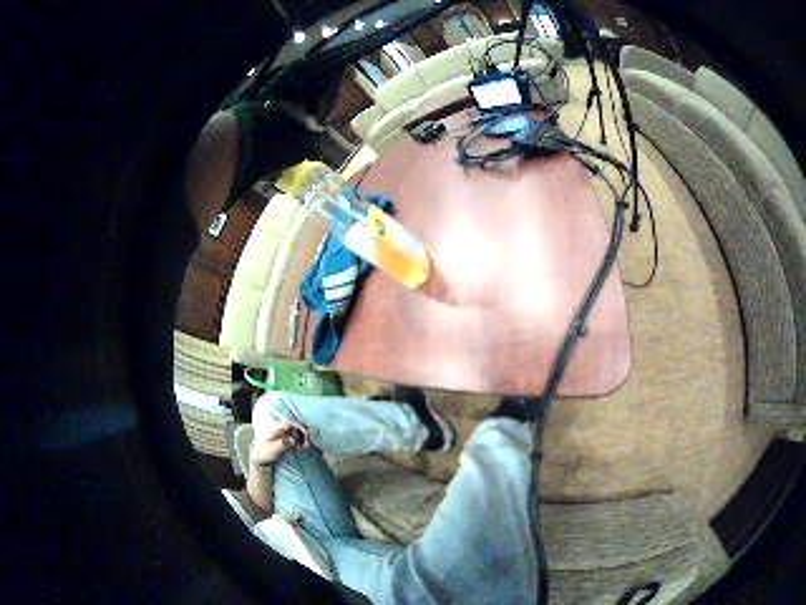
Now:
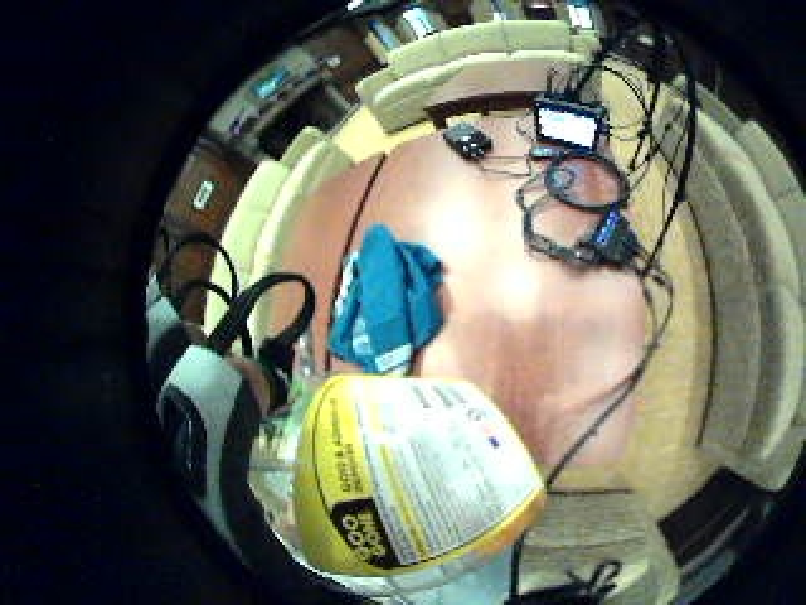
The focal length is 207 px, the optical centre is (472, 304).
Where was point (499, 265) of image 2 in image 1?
[441, 190]
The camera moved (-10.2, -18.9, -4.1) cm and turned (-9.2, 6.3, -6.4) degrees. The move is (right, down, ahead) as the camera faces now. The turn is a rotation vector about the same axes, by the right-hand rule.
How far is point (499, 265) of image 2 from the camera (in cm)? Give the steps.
Match in image 1: (441, 190)
Lens distortion: too large to triangulate
Estimated depth ≈ 31.2 cm
